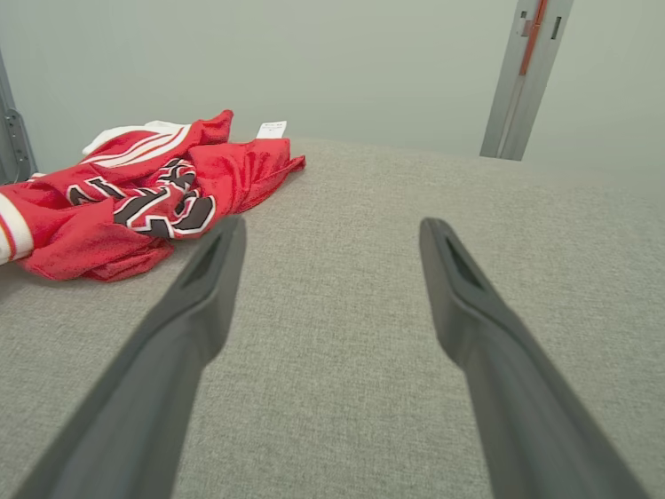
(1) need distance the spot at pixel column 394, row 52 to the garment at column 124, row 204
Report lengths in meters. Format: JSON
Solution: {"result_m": 0.593}
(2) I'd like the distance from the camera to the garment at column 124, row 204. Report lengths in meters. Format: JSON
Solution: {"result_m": 0.286}
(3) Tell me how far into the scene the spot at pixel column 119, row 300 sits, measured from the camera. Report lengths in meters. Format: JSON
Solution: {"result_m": 0.273}
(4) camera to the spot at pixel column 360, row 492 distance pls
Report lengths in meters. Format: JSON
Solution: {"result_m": 0.202}
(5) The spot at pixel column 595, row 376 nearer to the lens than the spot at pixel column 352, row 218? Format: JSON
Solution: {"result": true}
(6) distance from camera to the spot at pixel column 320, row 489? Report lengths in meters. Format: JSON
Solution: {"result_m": 0.202}
